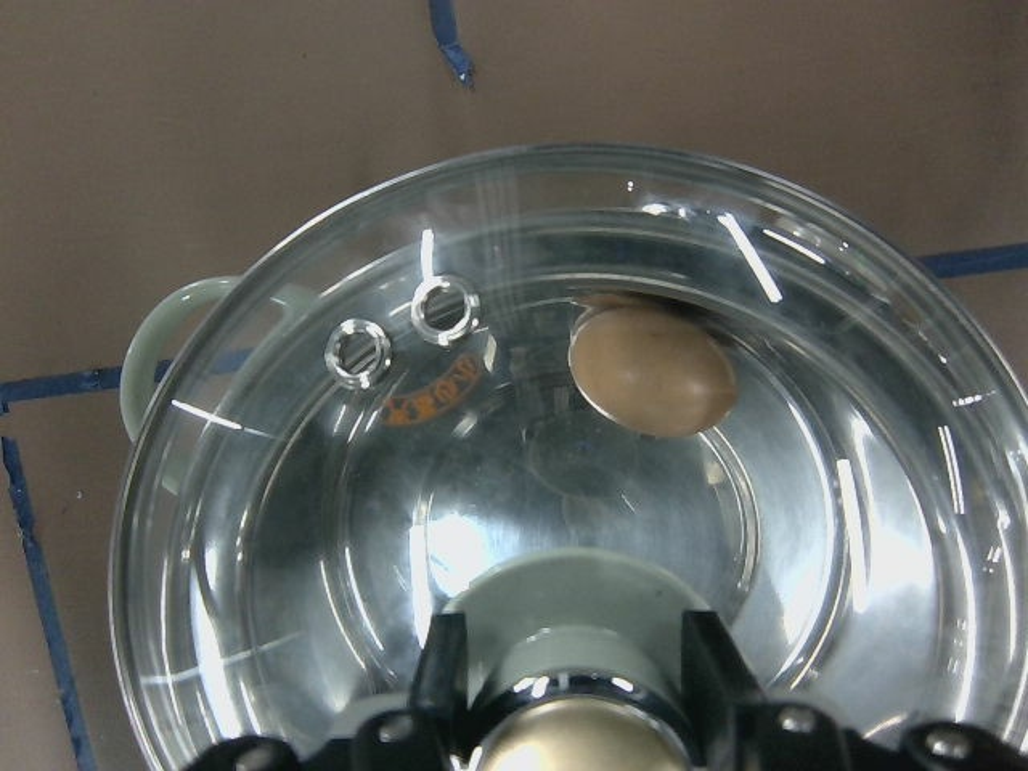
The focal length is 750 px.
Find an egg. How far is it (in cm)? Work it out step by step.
Location: (648, 368)
Opposite edges: (571, 370), (733, 370)
Apparent size = 733 - 571 = 162 px
Real size ≈ 5.3 cm
Depth = focal length · real size / apparent size = 750 · 5.3 / 162 = 24.5 cm
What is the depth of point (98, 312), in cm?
34.3
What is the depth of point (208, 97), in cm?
32.2
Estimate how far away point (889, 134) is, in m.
0.298
